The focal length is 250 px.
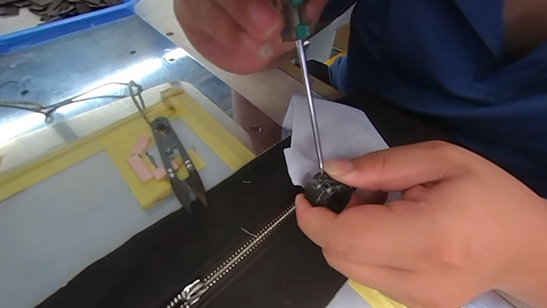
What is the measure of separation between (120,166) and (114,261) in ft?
0.28

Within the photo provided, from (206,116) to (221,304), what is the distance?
0.556ft

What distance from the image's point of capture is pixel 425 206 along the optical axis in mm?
111

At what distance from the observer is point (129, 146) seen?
227 mm

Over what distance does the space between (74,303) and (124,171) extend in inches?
3.87

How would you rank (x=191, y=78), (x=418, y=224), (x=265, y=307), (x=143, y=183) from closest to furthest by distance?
(x=418, y=224) < (x=265, y=307) < (x=143, y=183) < (x=191, y=78)

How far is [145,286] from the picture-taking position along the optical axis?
155 mm

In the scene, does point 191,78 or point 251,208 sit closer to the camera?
point 251,208

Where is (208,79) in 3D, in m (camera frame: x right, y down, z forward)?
(-0.074, -0.086, 0.285)

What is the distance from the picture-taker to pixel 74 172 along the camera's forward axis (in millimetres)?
210

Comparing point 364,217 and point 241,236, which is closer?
point 364,217

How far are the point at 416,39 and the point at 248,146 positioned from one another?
0.18 meters

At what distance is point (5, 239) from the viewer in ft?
0.57

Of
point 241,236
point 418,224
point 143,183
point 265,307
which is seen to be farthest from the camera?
point 143,183

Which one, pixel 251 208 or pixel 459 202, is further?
pixel 251 208

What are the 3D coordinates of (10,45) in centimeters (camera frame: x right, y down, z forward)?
(-34.3, -14.1, 32.4)

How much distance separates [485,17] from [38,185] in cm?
37.0

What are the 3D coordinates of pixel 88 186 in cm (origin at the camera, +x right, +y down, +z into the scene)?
(-15.2, 2.7, 20.3)

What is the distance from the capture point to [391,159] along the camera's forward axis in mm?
137

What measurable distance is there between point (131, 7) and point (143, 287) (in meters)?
0.41

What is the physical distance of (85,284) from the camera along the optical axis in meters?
0.15

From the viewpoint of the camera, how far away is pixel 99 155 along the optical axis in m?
0.22

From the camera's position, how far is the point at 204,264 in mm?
167
